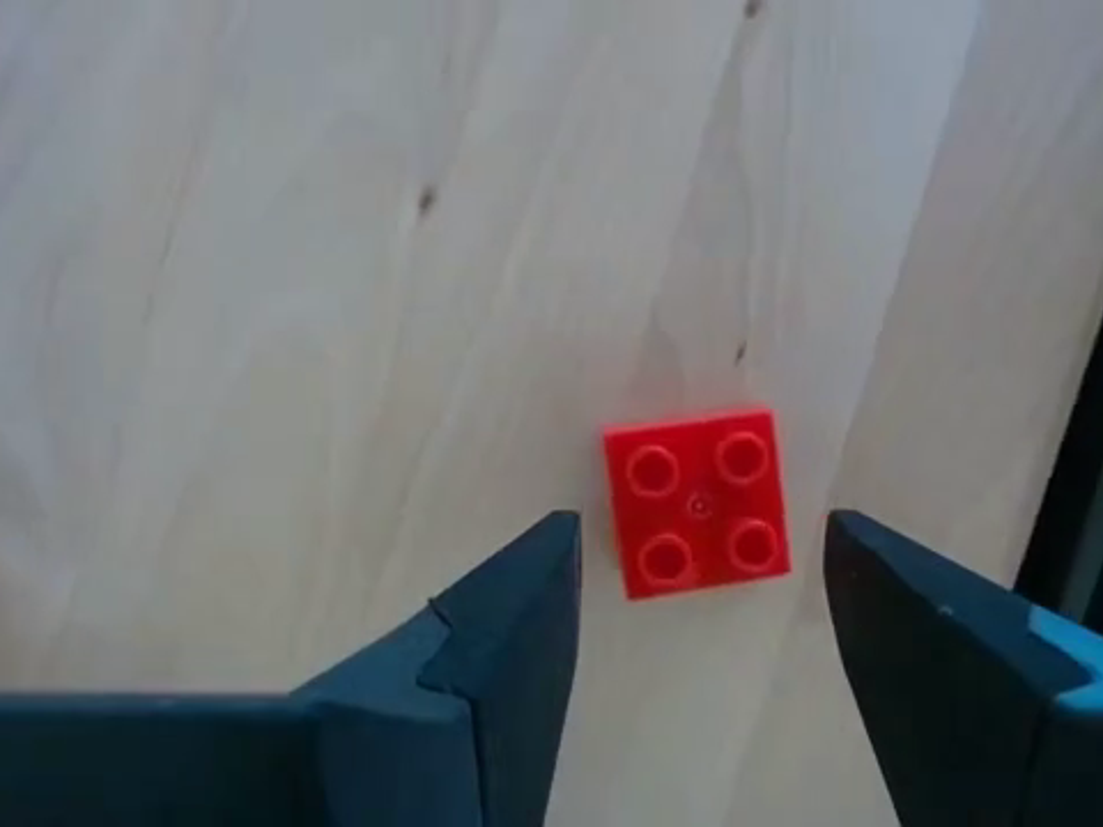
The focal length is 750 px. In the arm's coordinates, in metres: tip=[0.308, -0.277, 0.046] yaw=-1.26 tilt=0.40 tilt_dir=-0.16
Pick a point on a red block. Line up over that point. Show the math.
Red block: pixel (697, 467)
Going straight down, the gripper lands at: (649, 523)
Offset right in the picture ≈ 0.009 m
Offset up in the picture ≈ 0.010 m
Picture right, in the arm's axes = (cos(yaw), sin(yaw)) = (cos(-1.26), sin(-1.26)) = (0.306, -0.952)
Picture up, in the arm's axes = (-sin(yaw), cos(yaw)) = (0.952, 0.306)
Move = offset right × picture right + offset up × picture up = 0.009 × (0.306, -0.952) + 0.010 × (0.952, 0.306) = (0.012, -0.006) m
Target = tip + move = (0.308, -0.277) + (0.012, -0.006) = (0.320, -0.283) m
Length of the move = √(0.012² + (-0.006)²) = 0.013 m
Lined up before moving (within 0.02 m)? 0.013 < 0.02, so yes
